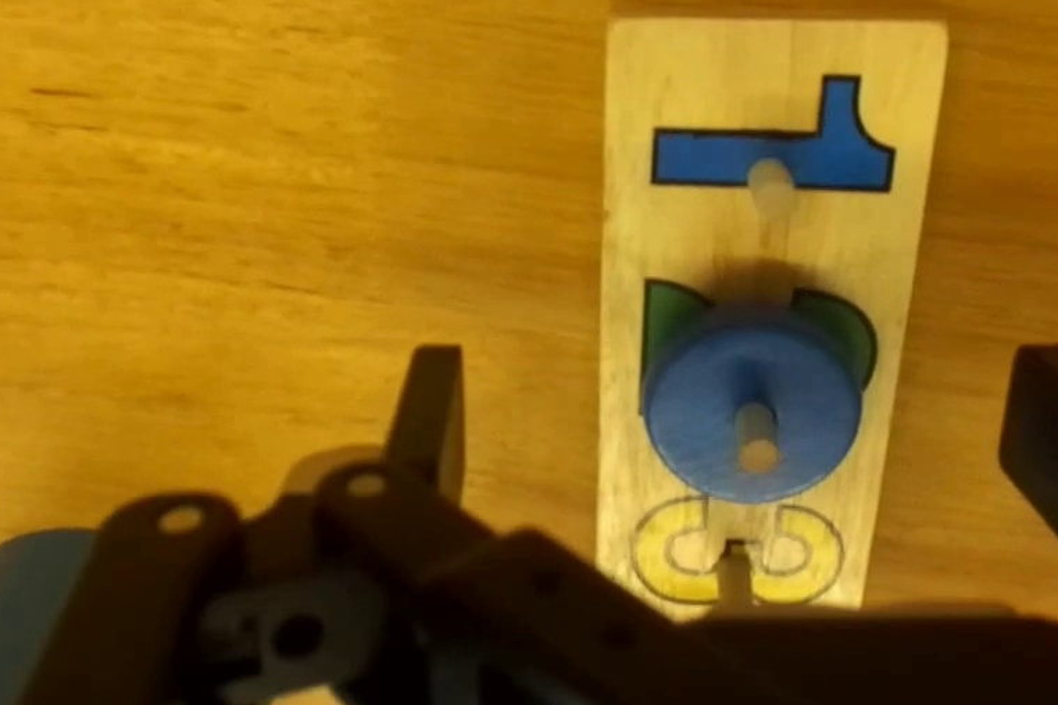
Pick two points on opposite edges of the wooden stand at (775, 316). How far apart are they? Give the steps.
Physical size ≈ 5.3 cm
Opposite edges: (599, 313), (905, 319)
Apparent size = sqrt((905 - 599)^2 + (319 - 313)^2) = 306 px
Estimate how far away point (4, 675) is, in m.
0.201
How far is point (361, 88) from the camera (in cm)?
18.0
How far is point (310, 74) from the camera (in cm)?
18.0
